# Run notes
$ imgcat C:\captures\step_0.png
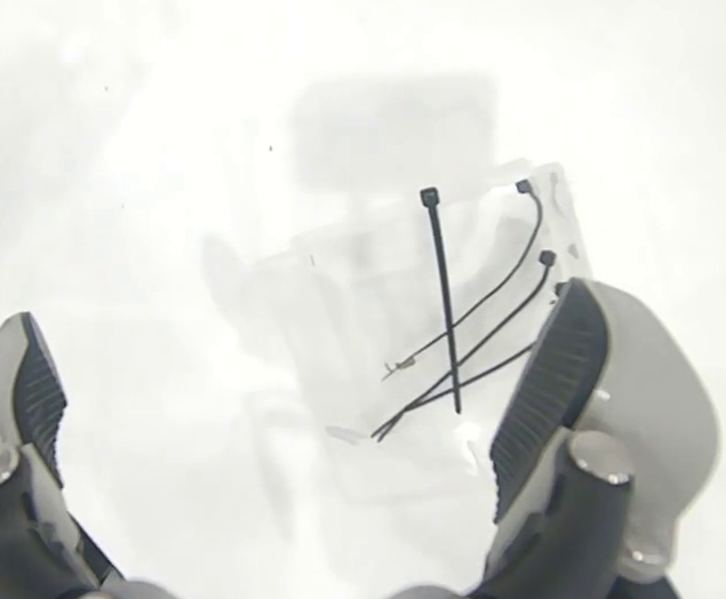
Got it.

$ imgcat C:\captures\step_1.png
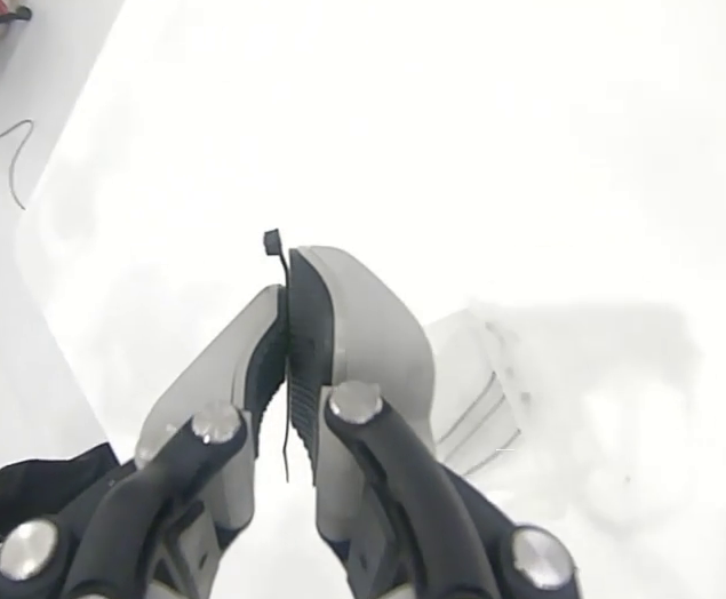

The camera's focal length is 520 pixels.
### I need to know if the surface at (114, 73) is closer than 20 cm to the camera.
No

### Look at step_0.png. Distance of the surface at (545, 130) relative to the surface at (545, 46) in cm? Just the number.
2.6

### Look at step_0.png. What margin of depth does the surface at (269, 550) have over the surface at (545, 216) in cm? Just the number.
6.5

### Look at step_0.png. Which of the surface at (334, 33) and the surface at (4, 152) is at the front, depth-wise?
surface at (334, 33)

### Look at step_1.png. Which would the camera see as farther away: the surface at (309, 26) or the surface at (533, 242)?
surface at (309, 26)

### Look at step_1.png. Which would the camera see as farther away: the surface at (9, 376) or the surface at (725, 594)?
surface at (9, 376)

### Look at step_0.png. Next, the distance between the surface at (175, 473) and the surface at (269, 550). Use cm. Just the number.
5.9

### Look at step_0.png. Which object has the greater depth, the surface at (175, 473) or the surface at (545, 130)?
surface at (175, 473)

